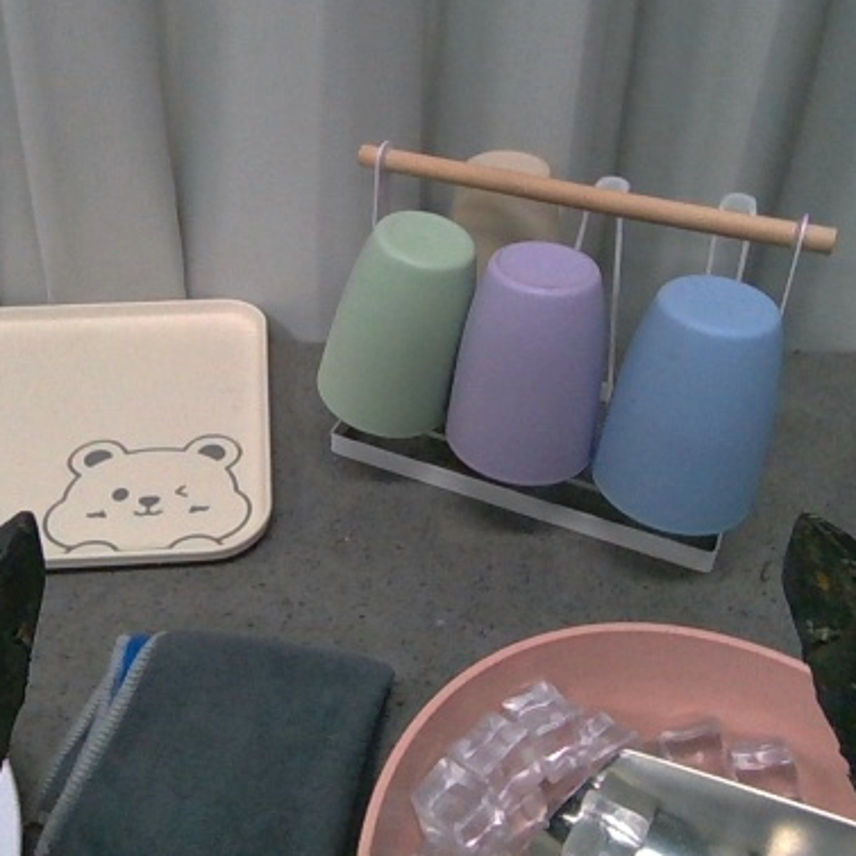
the cup rack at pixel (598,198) lateral offset from jaws ... 13.9 cm right
fingers to the cup rack forward along the gripper's axis ... 38.0 cm
